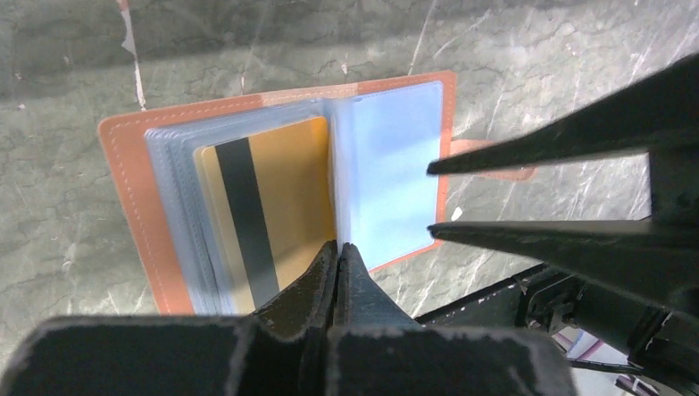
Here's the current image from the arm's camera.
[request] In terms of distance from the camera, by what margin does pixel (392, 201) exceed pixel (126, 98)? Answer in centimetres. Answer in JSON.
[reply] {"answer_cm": 7.2}
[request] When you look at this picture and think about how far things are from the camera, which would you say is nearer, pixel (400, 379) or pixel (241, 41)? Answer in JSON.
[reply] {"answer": "pixel (400, 379)"}
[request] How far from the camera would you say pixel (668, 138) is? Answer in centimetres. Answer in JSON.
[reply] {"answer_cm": 8.4}
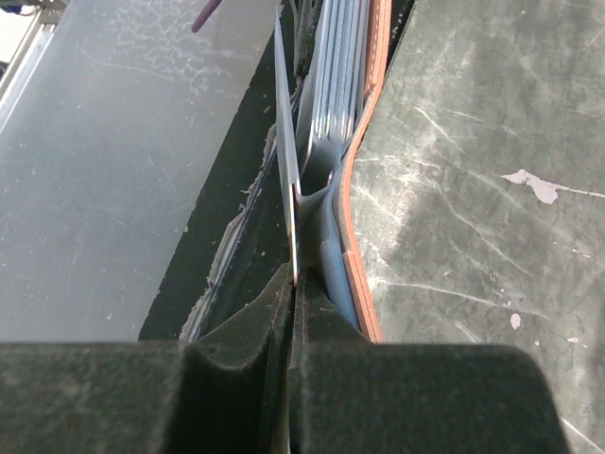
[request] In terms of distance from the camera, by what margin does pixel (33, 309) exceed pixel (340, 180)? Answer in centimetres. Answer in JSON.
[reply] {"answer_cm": 31.0}
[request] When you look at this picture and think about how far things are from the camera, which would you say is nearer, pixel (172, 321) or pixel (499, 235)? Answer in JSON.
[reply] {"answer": "pixel (499, 235)"}
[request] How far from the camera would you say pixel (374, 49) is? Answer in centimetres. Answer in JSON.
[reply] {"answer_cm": 10.9}
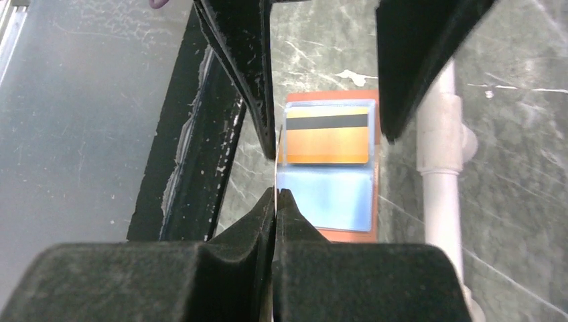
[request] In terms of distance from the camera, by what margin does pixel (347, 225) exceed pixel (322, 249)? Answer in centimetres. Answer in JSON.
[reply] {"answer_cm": 25.0}
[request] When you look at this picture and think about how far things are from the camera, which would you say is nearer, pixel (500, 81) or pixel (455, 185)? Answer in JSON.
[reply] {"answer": "pixel (455, 185)"}
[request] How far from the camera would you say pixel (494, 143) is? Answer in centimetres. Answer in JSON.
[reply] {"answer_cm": 26.9}
